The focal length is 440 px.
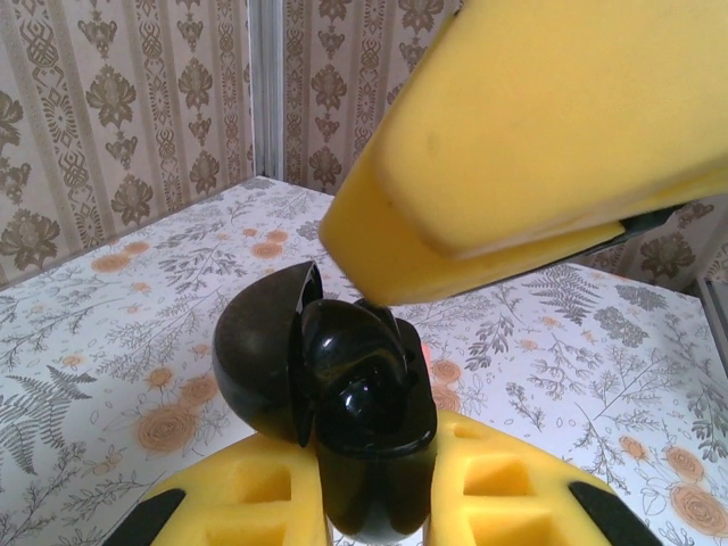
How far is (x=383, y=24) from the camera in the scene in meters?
0.66

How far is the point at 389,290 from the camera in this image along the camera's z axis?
0.193 feet

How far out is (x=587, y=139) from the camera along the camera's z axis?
38mm

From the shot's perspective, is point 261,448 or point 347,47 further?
point 347,47

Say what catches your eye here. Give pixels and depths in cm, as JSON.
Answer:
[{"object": "matte black round disc", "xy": [259, 357], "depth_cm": 6.5}]

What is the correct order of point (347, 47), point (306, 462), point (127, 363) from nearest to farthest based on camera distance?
point (306, 462) < point (127, 363) < point (347, 47)

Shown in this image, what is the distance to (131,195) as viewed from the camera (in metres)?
0.61

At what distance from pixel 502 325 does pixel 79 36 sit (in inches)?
22.48

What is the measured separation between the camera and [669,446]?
14.47 inches

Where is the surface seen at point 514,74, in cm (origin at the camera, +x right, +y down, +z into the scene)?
(1.3, -1.8, 3.9)

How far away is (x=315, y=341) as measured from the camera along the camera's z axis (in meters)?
0.07

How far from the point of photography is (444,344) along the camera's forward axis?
0.45 metres

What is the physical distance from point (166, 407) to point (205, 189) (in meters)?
0.47

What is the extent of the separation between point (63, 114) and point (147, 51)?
14.3 centimetres

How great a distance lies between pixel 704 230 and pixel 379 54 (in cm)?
52.7

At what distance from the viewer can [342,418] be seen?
68mm

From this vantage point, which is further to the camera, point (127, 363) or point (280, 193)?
point (280, 193)

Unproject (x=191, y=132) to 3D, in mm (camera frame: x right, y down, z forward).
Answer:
(-271, -217, 679)
